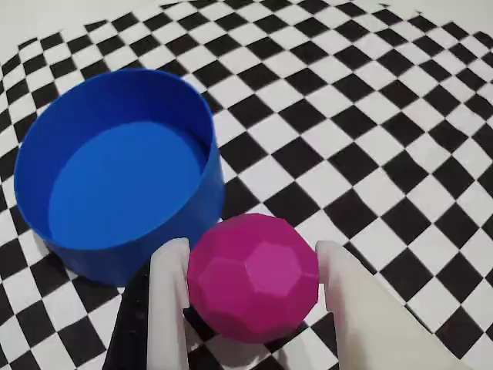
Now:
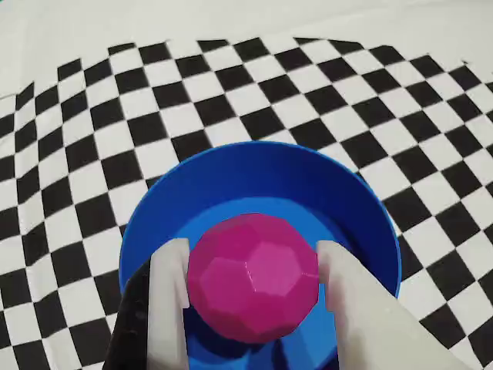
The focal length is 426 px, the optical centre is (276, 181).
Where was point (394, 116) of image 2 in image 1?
[241, 44]
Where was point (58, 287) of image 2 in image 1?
out of view
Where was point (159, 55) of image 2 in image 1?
[56, 41]
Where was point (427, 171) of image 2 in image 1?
[270, 80]
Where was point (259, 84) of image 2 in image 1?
[130, 45]
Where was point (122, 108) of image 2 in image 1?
[28, 84]
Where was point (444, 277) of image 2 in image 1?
[290, 161]
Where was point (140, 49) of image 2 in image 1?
[42, 41]
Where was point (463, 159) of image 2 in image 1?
[307, 66]
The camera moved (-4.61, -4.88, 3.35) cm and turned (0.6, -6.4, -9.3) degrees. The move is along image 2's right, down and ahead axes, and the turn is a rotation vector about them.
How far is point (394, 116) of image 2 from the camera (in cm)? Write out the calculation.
In image 1: (241, 44)
Lens distortion: too large to triangulate
Depth ≈ 23.0 cm
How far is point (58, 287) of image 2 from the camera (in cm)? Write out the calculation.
In image 1: out of view, so can't triangulate
Depth ≈ 16.9 cm
